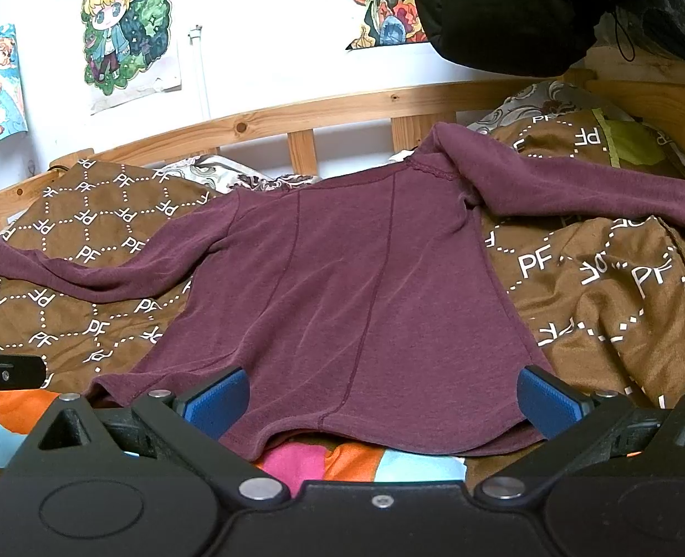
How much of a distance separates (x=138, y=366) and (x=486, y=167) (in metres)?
0.415

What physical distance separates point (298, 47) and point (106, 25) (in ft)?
1.549

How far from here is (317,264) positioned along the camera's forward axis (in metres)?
0.460

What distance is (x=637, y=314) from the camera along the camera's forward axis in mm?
212

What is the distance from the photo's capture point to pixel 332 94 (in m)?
0.741

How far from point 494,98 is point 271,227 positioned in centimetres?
45.9

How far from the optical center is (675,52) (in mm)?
287

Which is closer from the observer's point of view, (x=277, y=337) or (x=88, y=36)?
(x=277, y=337)

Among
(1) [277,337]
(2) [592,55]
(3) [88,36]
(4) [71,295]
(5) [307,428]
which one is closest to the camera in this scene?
(5) [307,428]

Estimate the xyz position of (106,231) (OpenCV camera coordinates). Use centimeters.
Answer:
(-35.9, -6.8, 55.2)

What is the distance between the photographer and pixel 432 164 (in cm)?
52.1

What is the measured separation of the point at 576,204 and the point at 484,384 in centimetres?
19.7

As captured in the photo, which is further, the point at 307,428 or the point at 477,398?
the point at 477,398

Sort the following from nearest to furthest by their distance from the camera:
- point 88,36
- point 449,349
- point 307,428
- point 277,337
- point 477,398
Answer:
point 307,428, point 477,398, point 449,349, point 277,337, point 88,36

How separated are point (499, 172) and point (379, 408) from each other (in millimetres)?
284

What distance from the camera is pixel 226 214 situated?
22.94 inches

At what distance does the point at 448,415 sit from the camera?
23.9cm

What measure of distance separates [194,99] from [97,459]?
2.793 feet

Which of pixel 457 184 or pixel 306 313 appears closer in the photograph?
pixel 306 313

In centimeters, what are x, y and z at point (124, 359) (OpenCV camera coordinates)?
(-22.1, 8.1, 37.0)

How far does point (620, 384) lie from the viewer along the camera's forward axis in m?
0.201

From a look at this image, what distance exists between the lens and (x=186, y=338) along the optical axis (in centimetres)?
38.9

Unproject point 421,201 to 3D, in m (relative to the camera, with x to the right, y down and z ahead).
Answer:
(0.094, -0.093, 0.484)
